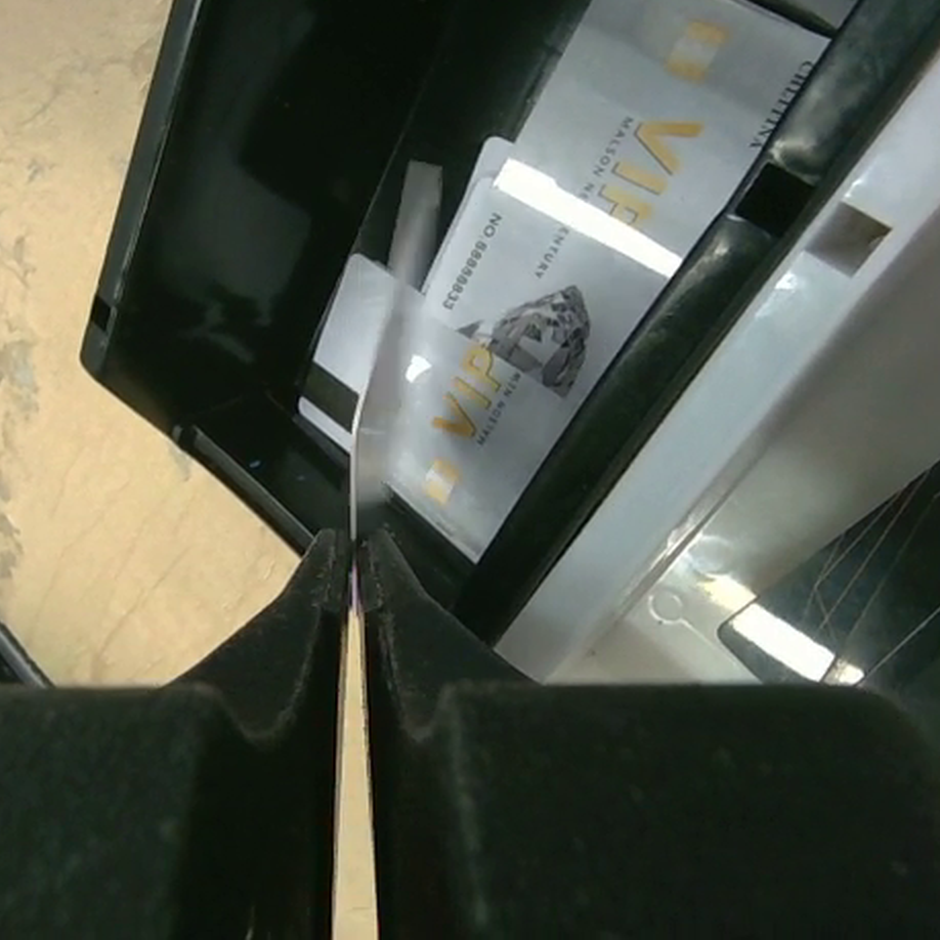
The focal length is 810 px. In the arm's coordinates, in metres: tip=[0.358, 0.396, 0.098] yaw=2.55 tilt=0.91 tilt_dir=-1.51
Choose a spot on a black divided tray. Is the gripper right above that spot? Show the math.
Black divided tray: at (314, 74)
Going straight down, the gripper lands at: (521, 475)
Offset right in the image ~ -0.034 m
Offset up in the image ~ 0.093 m
Image right, in the arm's axes = (cos(yaw), sin(yaw)) = (cos(2.55), sin(2.55)) = (-0.830, 0.558)
Image up, in the arm's axes = (-sin(yaw), cos(yaw)) = (-0.558, -0.830)
Move = offset right * image right + offset up * image up = -0.034 * (-0.830, 0.558) + 0.093 * (-0.558, -0.830) = (-0.024, -0.096) m
New position = tip + move = (0.358, 0.396) + (-0.024, -0.096) = (0.334, 0.300) m
Distance to move = sqrt((-0.024)**2 + (-0.096)**2) = 0.099 m
Lined up (within 0.02 m)? 0.099 >= 0.02, so no
